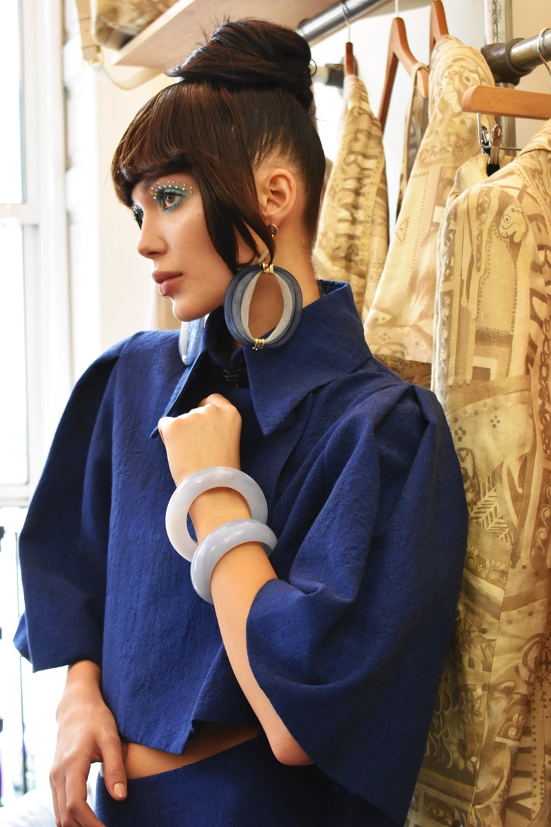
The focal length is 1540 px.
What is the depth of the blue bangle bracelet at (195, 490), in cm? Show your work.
Opposite edges: (167, 534), (260, 487)
Actual span ≈ 9.8 cm
Apparent span = √((260 − 167)² + (534 − 487)²) = 104 px
Depth = focal length × actual span / apparent span = 1540 × 9.8 / 104 = 145.1 cm
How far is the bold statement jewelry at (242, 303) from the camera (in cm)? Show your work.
Opposite edges: (261, 263), (261, 348)
Actual span ≈ 8.1 cm
Apparent span = 348 − 263 = 85 px
Depth = focal length × actual span / apparent span = 1540 × 8.1 / 85 = 146.8 cm
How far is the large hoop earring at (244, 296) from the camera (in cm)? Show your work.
Opposite edges: (262, 263), (262, 348)
Actual span ≈ 8.1 cm
Apparent span = 348 − 263 = 85 px
Depth = focal length × actual span / apparent span = 1540 × 8.1 / 85 = 146.8 cm
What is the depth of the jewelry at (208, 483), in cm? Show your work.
Opposite edges: (166, 532), (259, 486)
Actual span ≈ 9.7 cm
Apparent span = √((259 − 166)² + (532 − 486)²) = 104 px
Depth = focal length × actual span / apparent span = 1540 × 9.7 / 104 = 143.6 cm
